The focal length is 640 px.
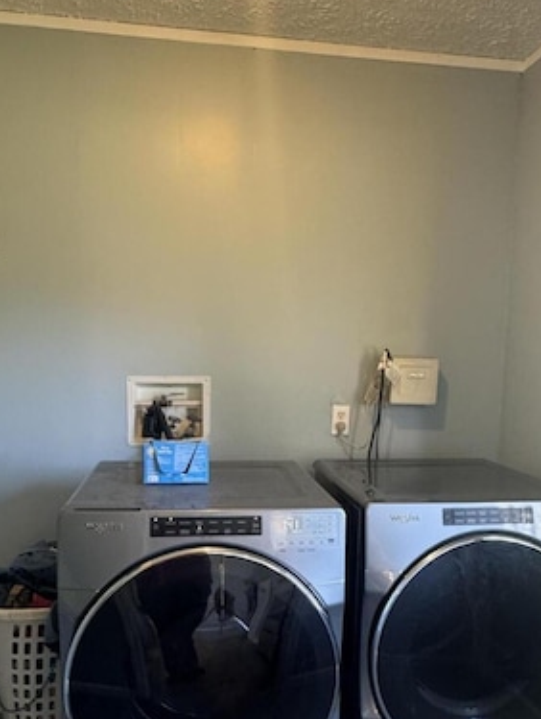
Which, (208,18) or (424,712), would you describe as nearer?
(424,712)

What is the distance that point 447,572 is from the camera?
5.01 ft

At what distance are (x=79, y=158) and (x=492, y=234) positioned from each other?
1.42 metres

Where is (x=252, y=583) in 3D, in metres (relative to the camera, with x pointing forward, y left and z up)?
(1.38, 0.04, -0.51)

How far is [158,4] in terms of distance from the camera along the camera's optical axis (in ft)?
6.87

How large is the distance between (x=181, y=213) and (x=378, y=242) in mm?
679

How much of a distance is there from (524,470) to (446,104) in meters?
1.29

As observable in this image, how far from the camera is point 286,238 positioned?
2.26 m

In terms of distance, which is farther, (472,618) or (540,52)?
(540,52)

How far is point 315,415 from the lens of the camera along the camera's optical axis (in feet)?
7.43

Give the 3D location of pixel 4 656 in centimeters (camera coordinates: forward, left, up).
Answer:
(181, 79, -89)

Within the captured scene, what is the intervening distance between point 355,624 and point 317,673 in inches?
7.5

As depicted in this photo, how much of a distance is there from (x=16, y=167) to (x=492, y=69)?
1629mm

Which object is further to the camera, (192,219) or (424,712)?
(192,219)

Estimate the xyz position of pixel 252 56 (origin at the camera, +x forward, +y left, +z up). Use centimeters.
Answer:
(227, 5, 96)

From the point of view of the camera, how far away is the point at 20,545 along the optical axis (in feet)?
7.02

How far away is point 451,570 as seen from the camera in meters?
1.53

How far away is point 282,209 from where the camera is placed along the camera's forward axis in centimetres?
226

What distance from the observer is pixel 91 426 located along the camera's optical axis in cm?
217

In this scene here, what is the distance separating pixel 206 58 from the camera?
7.38ft

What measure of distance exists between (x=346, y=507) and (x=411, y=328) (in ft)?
2.78
